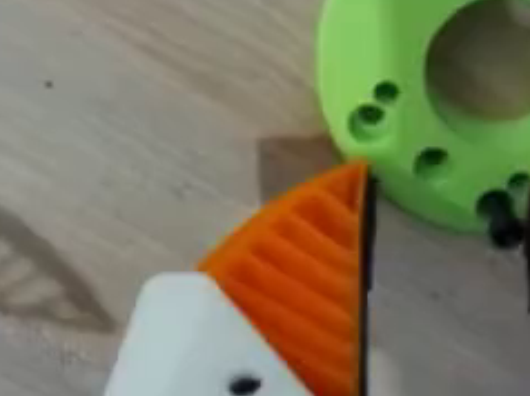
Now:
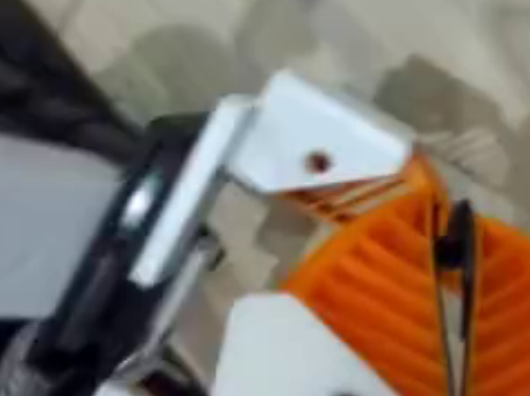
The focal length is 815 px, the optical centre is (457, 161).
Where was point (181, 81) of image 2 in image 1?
out of view
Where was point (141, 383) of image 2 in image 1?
out of view
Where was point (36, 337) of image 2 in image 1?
out of view
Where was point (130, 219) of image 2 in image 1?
out of view
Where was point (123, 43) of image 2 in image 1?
out of view
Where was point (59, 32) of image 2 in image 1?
out of view
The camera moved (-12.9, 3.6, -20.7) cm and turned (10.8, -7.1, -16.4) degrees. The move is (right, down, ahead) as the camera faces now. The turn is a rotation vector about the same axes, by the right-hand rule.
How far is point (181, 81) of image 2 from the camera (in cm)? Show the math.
In image 1: out of view, so can't triangulate
Estimated depth ≈ 46.8 cm
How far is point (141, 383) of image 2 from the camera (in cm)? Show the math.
In image 1: out of view, so can't triangulate
Estimated depth ≈ 30.3 cm
